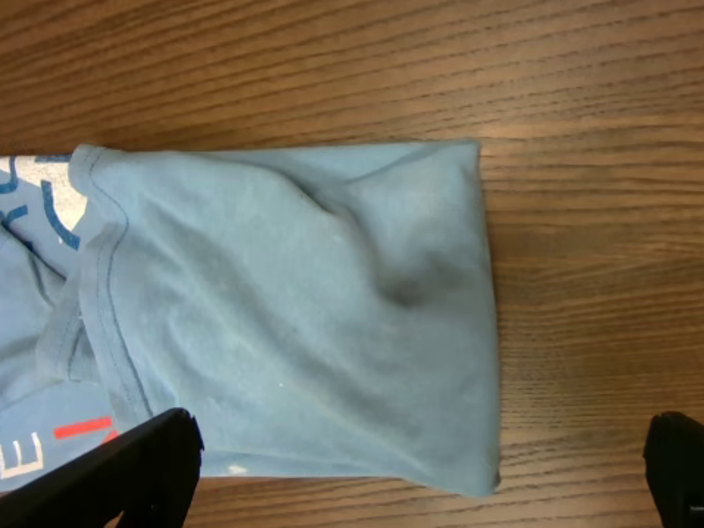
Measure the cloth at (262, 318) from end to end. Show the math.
True size ≈ 25.9 cm
Opposite edges: (46, 318), (494, 318)
Size in the image = 494 − 46 = 448 px
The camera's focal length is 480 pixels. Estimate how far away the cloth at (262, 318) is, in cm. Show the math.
Depth = focal length × true size / size in the image = 480 × 25.9 / 448 = 27.8 cm
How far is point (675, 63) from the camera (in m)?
0.225
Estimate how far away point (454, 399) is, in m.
0.262
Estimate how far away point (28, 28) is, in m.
0.264
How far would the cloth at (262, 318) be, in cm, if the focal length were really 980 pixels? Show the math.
Depth = focal length × true size / size in the image = 980 × 25.9 / 448 = 56.7 cm
